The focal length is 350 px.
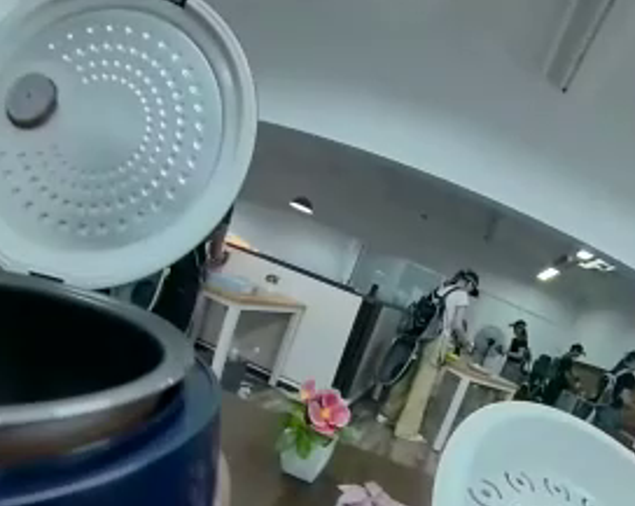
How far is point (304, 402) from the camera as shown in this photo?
459mm

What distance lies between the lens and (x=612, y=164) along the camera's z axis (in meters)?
2.384

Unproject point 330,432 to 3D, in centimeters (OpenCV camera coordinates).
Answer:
(0.5, 22.9, 43.1)

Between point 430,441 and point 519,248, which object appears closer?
point 430,441

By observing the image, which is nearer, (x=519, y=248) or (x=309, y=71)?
(x=309, y=71)

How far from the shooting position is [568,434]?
0.125 m

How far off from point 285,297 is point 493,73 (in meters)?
2.577

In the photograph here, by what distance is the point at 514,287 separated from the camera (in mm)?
4769

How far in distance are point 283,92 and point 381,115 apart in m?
0.975

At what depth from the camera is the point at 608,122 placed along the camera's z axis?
96.84 inches

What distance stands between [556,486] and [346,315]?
2.776 m

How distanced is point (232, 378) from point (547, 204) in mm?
2691

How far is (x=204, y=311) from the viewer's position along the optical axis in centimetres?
337.0

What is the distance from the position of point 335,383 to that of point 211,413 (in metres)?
2.839

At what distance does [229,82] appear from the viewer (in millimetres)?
349

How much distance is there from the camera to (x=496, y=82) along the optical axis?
9.366 ft

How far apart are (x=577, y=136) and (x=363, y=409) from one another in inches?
120.57

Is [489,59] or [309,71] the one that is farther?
[309,71]

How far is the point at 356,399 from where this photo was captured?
10.142 ft

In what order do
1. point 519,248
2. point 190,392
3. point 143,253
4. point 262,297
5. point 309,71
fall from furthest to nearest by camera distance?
point 519,248 → point 309,71 → point 262,297 → point 143,253 → point 190,392

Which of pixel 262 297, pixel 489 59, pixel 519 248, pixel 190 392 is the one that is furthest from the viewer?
pixel 519 248

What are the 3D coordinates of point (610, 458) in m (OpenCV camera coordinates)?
(0.146, 0.099, 0.116)

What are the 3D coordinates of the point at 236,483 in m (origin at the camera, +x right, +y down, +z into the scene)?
(-0.126, 0.286, 0.416)
